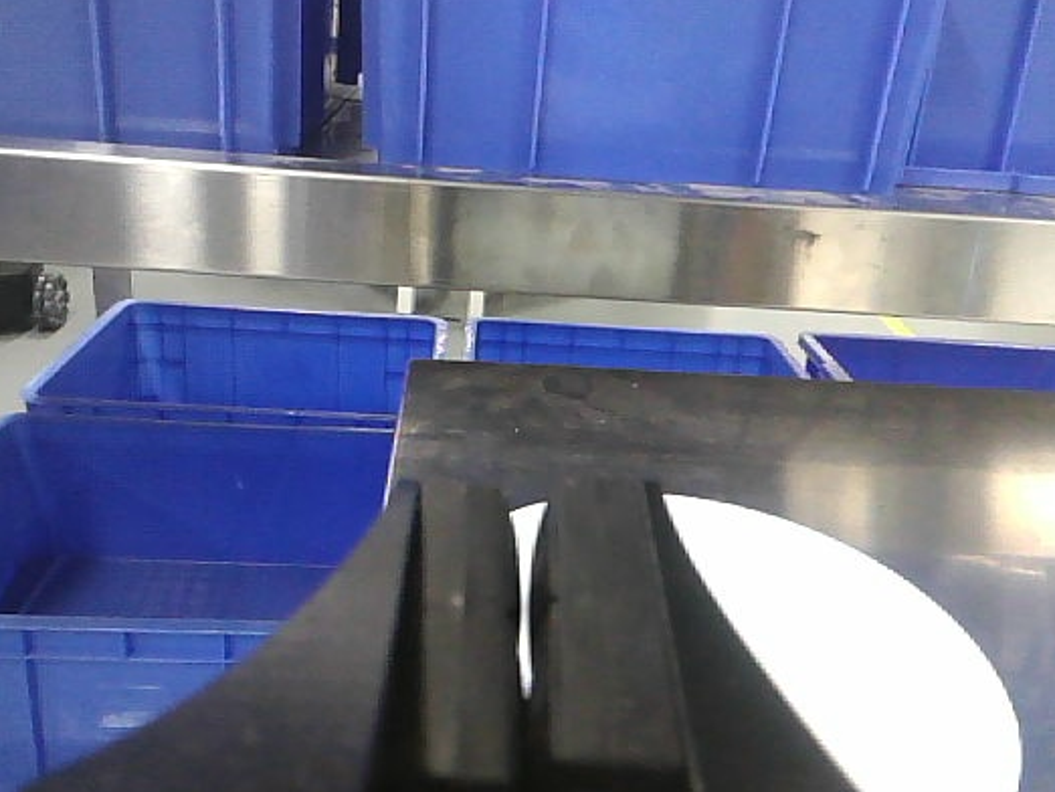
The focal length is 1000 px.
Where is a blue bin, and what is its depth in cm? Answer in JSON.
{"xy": [688, 37], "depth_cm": 53.1}
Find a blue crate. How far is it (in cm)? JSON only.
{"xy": [77, 576], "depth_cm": 105.2}
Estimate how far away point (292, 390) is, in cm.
122.4
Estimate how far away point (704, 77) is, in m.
0.537
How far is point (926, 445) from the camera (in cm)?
50.9
